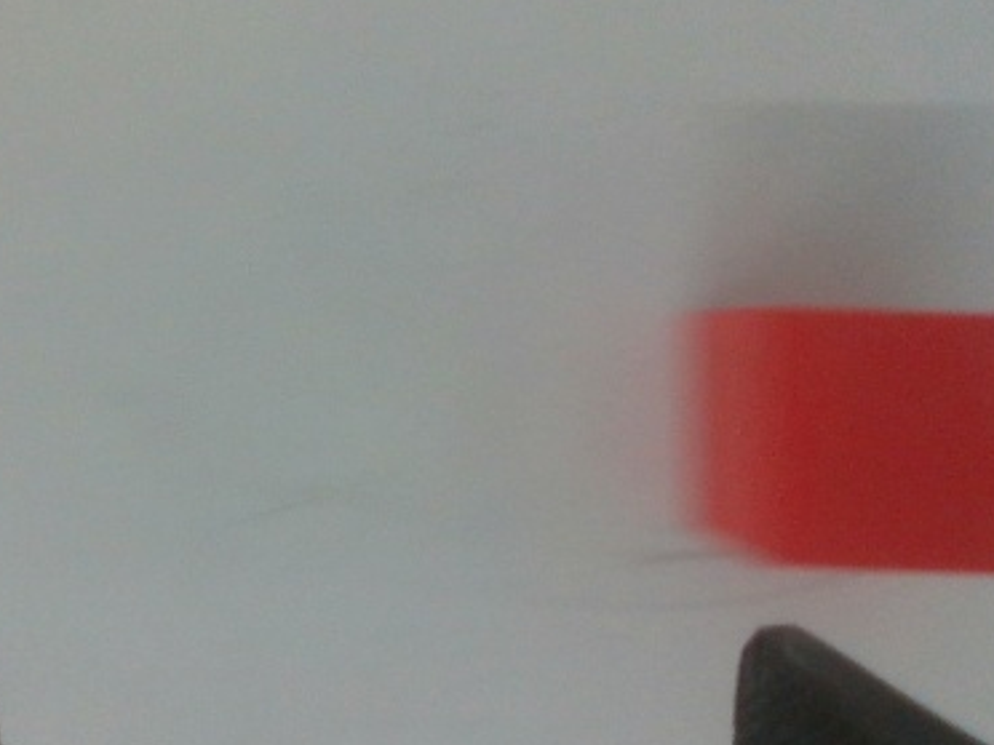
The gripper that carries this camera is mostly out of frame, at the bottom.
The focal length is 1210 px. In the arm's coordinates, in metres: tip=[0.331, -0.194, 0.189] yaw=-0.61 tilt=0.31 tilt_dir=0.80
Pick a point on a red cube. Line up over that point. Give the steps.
Red cube: at (859, 401)
Spot straight below the gripper: (331, 524)
Gap right in the image ≈ 0.087 m
Gap up in the image ≈ 0.028 m
Image right, in the arm's axes = (cos(yaw), sin(yaw)) = (cos(-0.61), sin(-0.61)) = (0.820, -0.573)
Image up, in the arm's axes = (-sin(yaw), cos(yaw)) = (0.573, 0.820)
Move = gap right · image right + gap up · image up = 0.087 · (0.820, -0.573) + 0.028 · (0.573, 0.820) = (0.087, -0.027) m
Goal = tip + move = (0.331, -0.194) + (0.087, -0.027) = (0.418, -0.221) m
Length of the move = √(0.087² + (-0.027)²) = 0.091 m
Lined up already (within 0.02 m)? 0.091 ≥ 0.02, so no
